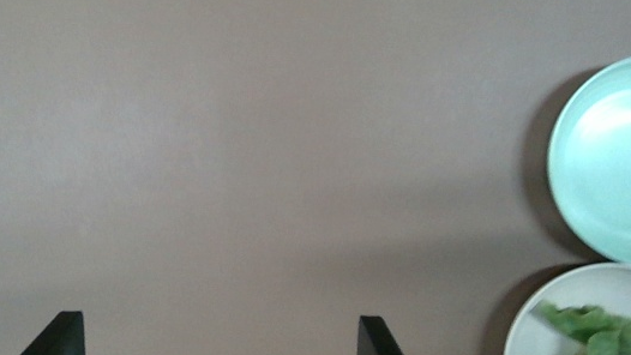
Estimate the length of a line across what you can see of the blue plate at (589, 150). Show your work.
True size ≈ 15.2 cm
Edge pixels: (589, 80), (589, 244)
Size in the image = 244 - 80 = 164 px
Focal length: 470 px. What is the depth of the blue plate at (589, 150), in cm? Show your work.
Depth = focal length × true size / size in the image = 470 × 15.2 / 164 = 43.6 cm
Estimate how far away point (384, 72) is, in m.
0.458
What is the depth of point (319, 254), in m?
0.461
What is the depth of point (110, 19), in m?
0.466
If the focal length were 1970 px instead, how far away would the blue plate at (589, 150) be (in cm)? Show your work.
Depth = focal length × true size / size in the image = 1970 × 15.2 / 164 = 182.6 cm
